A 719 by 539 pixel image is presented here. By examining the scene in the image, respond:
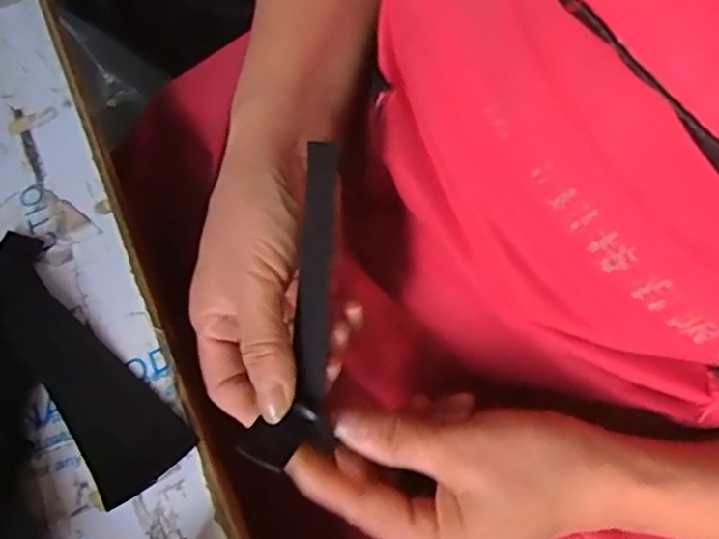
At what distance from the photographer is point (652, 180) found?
0.224 m

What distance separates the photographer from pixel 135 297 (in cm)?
33.6

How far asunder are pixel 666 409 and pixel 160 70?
643 mm

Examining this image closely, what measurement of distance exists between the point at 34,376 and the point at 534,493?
9.70 inches

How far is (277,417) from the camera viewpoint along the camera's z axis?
0.274 meters

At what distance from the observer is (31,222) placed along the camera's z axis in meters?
0.352

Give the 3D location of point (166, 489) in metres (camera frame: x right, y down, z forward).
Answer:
(-0.091, 0.104, 0.303)

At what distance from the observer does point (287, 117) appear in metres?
0.295

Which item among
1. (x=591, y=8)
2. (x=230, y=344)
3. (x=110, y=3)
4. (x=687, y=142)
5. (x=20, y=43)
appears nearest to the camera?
(x=591, y=8)

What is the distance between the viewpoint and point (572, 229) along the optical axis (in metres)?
0.248

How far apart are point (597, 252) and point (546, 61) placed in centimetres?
7.5

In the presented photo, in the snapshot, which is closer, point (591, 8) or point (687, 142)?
point (591, 8)

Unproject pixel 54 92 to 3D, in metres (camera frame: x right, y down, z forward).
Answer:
(-0.180, -0.105, 0.378)

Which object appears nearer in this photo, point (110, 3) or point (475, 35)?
point (475, 35)

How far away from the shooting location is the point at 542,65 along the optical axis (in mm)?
237

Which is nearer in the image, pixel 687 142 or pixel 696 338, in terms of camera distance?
pixel 687 142

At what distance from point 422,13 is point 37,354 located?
25.1cm

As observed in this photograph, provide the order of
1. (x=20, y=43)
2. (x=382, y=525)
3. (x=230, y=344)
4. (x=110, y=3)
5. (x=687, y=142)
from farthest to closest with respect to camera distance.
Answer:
(x=110, y=3)
(x=20, y=43)
(x=230, y=344)
(x=382, y=525)
(x=687, y=142)

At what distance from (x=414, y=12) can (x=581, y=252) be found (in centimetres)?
12.9

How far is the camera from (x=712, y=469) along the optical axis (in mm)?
260

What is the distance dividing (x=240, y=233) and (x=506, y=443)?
0.143m

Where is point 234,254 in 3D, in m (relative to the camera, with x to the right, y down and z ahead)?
(-0.054, -0.006, 0.277)

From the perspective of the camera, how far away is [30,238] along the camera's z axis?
34.8cm
